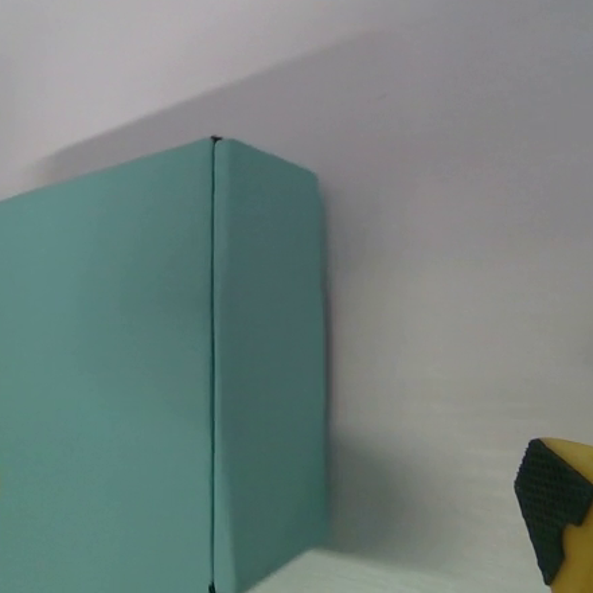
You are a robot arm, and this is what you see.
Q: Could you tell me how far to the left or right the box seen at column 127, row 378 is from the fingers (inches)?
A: left by 1.4 in
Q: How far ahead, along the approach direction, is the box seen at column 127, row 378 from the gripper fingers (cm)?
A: 4.6 cm
